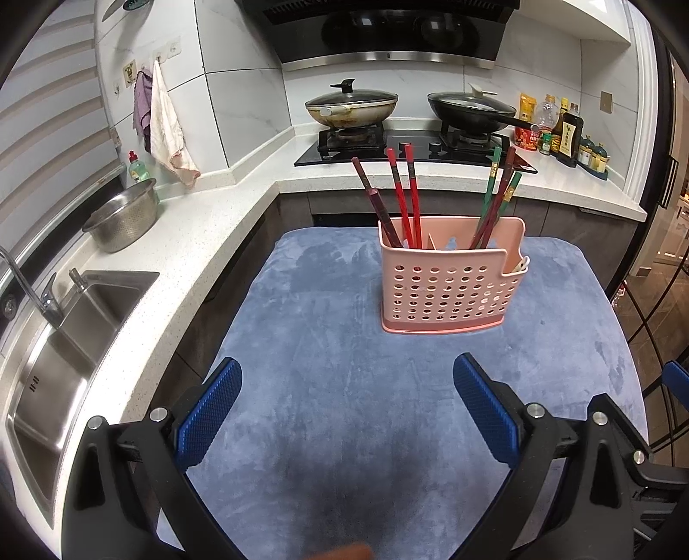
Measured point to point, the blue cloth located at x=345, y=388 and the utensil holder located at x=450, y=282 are 18 centimeters apart.
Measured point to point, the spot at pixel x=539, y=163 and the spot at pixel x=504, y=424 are 102 centimeters apart.
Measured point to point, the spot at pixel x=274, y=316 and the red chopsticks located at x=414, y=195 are 27 centimeters apart.
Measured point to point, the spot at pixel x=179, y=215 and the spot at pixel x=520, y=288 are 81 centimeters apart.
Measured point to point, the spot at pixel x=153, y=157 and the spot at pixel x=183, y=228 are 38 centimeters apart.
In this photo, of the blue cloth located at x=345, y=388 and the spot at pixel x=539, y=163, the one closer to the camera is the blue cloth located at x=345, y=388.
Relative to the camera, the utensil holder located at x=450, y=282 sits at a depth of 28 centimeters.
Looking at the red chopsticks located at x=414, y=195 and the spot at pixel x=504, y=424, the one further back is the red chopsticks located at x=414, y=195.
